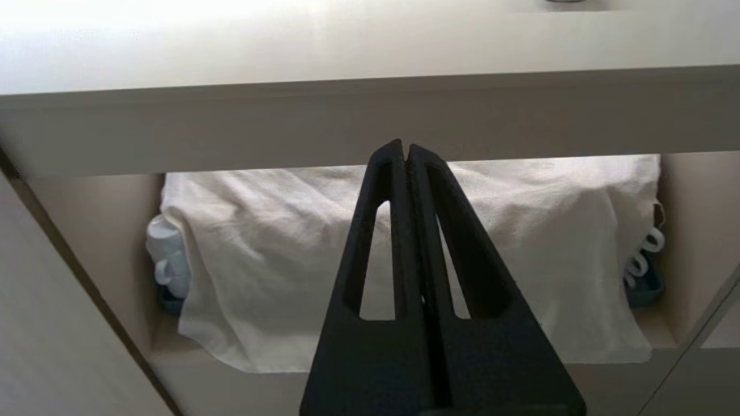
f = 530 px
Depth check: is the point at (419, 25) in front of the point at (720, 256) from the camera's point of view? Yes or no?

Yes.

How far away from the viewer does the point at (126, 30) sit (inches)?

20.5in.

In this picture, how far from the camera is the point at (495, 26) (inches)?

19.5in.

